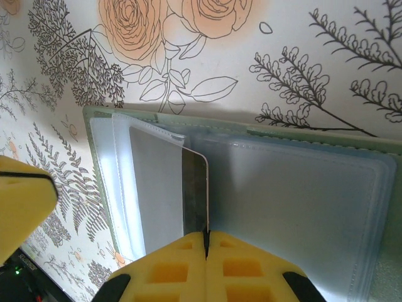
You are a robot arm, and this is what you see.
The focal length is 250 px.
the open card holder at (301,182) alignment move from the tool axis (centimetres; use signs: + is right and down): +3, -3
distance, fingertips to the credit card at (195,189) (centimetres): 2
